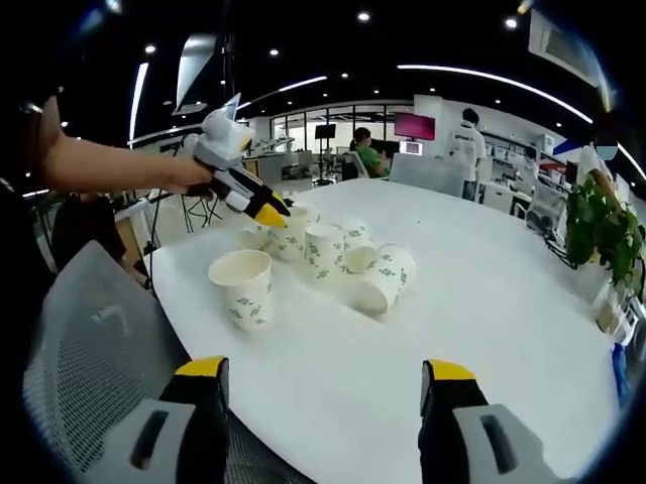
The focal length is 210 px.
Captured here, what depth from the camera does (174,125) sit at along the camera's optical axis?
12.724 ft

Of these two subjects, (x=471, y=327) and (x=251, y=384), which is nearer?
(x=251, y=384)

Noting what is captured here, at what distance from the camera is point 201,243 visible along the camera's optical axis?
0.47 meters

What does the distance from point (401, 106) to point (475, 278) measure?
5.78 m

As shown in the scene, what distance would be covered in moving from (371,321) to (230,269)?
187 millimetres

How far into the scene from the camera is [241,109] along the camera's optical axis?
4.44m

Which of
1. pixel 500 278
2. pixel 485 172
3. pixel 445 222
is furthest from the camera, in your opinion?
pixel 485 172

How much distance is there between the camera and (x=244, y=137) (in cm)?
24.5

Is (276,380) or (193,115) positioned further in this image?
(193,115)

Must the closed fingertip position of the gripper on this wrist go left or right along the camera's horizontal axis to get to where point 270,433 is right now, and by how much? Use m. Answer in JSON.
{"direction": "left", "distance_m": 0.059}

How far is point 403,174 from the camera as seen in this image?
1090 mm

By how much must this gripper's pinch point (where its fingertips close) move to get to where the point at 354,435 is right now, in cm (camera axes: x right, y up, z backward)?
(1.6, -9.7, -1.0)

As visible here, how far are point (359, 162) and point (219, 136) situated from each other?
7.053ft

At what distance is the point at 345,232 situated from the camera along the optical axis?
35.6 cm

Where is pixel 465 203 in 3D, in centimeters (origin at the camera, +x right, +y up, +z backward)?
(68.5, 27.6, -83.9)

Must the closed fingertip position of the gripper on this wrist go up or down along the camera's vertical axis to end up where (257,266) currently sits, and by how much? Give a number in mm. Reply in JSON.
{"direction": "up", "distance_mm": 47}

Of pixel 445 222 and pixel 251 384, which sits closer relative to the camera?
pixel 251 384

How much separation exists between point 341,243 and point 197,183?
23.4cm

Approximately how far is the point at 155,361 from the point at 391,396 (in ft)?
0.94

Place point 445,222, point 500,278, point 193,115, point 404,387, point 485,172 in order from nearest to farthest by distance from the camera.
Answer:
point 404,387
point 500,278
point 445,222
point 485,172
point 193,115

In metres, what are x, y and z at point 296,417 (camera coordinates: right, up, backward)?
(-0.025, -0.144, -0.154)

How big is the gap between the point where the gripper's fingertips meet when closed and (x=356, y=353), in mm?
107

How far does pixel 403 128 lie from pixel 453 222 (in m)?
2.58

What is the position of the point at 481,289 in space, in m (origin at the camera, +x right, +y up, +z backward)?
(0.279, -0.053, -0.299)

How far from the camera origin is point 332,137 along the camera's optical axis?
3.99m

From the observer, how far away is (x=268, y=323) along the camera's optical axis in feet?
0.83

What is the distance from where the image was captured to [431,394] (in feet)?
0.24
